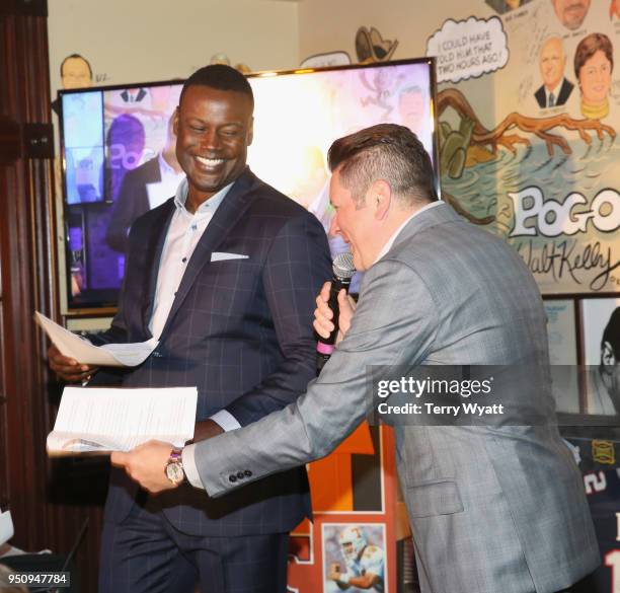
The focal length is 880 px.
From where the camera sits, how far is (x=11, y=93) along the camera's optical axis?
403 cm

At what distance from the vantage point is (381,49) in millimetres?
4066

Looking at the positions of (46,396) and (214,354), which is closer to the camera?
(214,354)

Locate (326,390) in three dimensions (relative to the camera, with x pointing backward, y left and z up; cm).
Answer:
(-156, -3, -17)

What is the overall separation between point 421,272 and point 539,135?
2053 mm

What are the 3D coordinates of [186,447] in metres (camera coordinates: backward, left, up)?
(-1.73, 0.24, -0.30)

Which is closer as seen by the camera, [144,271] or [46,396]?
[144,271]

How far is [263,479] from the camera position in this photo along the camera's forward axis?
204cm

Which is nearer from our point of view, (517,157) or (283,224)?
(283,224)

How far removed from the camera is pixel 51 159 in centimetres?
411

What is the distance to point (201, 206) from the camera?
7.48 feet

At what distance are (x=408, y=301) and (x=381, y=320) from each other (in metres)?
0.06

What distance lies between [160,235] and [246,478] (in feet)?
2.91

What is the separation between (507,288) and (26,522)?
316cm

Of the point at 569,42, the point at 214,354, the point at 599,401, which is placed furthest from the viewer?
the point at 569,42

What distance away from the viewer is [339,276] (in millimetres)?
1965

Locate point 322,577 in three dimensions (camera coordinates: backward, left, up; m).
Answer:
(-3.09, -0.04, -0.98)

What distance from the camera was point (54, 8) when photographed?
4.12 metres

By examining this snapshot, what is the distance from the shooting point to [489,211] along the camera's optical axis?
3.56 metres

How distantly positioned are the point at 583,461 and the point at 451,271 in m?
1.78

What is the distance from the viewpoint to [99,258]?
12.0 feet

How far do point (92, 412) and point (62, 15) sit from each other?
284 cm

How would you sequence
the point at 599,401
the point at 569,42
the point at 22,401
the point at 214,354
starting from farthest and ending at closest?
the point at 22,401, the point at 569,42, the point at 599,401, the point at 214,354
